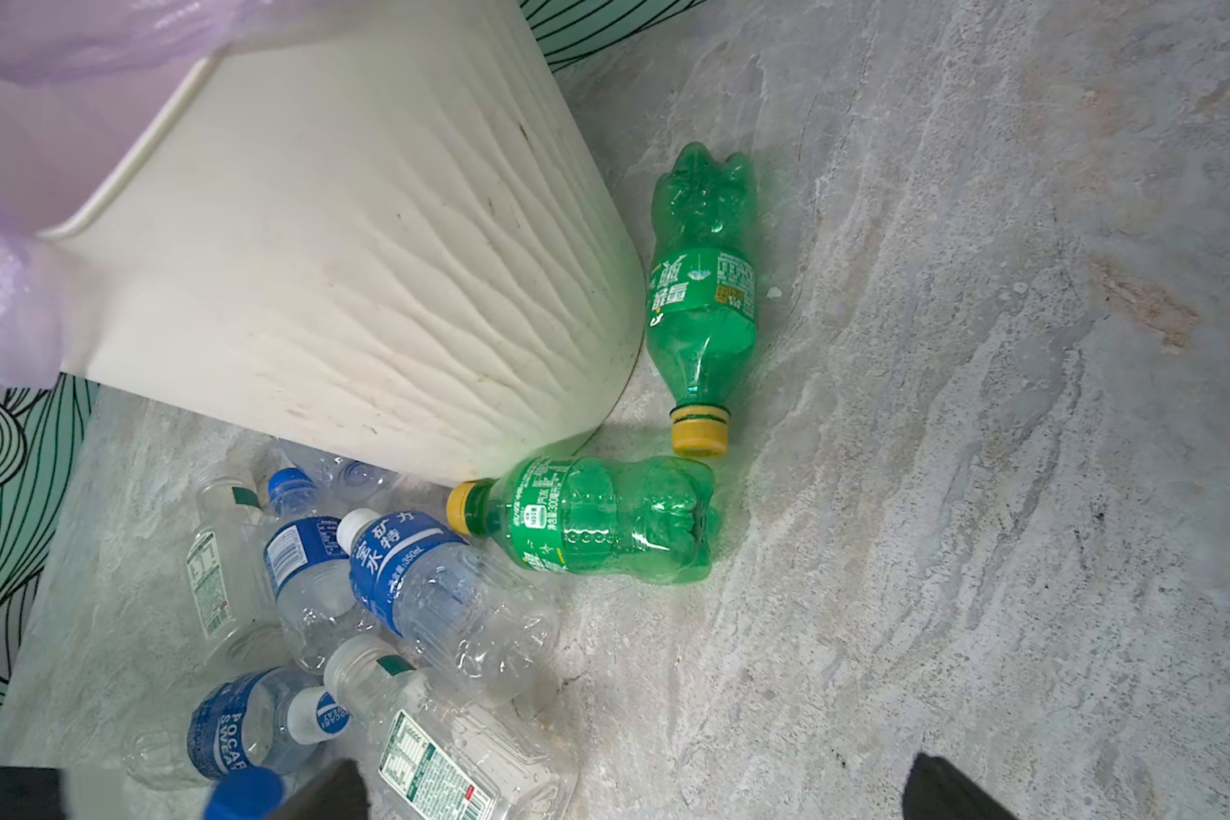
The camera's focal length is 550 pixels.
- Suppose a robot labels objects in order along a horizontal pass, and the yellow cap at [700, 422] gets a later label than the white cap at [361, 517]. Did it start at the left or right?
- Left.
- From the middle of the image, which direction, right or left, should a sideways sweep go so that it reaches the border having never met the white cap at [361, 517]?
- Right.
